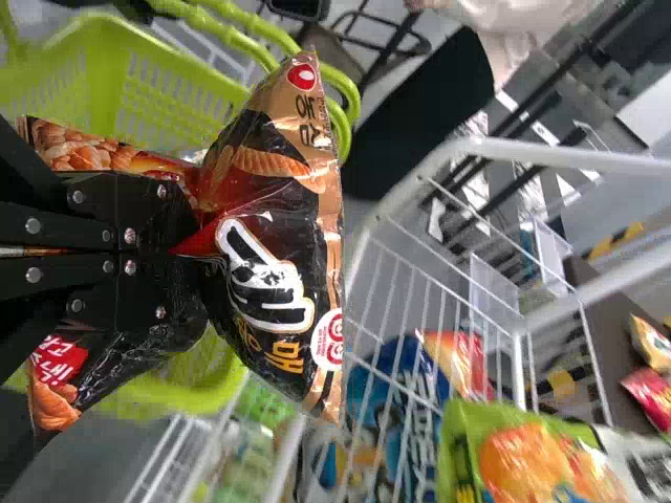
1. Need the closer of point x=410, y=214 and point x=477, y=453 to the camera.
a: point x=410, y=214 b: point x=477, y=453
b
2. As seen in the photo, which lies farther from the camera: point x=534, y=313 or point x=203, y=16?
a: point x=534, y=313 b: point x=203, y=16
a
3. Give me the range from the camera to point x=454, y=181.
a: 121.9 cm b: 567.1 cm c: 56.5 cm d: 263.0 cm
d
